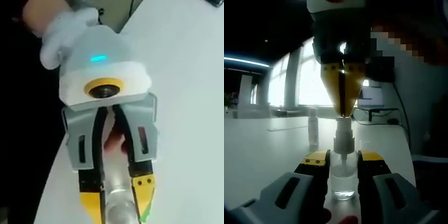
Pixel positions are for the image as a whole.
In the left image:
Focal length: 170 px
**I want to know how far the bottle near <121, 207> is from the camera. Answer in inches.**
It's about 5.6 inches away.

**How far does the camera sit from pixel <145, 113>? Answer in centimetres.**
Roughly 16.5 centimetres.

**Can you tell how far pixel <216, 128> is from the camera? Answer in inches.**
Roughly 9.0 inches.

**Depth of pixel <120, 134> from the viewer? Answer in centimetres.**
That's 19.2 centimetres.

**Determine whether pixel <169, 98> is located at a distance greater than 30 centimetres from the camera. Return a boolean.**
false

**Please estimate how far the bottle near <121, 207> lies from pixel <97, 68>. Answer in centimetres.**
Roughly 12.1 centimetres.

